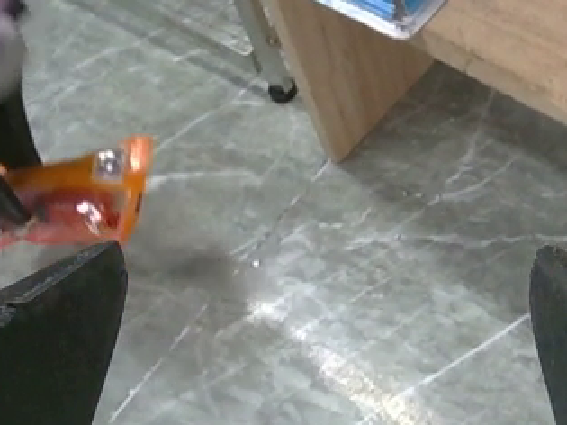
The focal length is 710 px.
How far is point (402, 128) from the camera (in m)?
0.558
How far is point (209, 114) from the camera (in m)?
0.605
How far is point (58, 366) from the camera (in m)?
0.118
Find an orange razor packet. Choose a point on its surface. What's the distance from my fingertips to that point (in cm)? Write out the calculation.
Where the fingertips would meet: pixel (321, 260), depth ≈ 14.9 cm
Orange razor packet: pixel (83, 202), depth ≈ 44.0 cm
Ahead = object depth - fingertip depth = 44.0 - 14.9 = 29.1 cm
Right of the fingertips ≈ -15.8 cm
Down from the fingertips ≈ 0.0 cm
Total distance = √(ahead² + right² + down²) = √(29.1² + (-15.8)² + 0.0²) = 33.1 cm
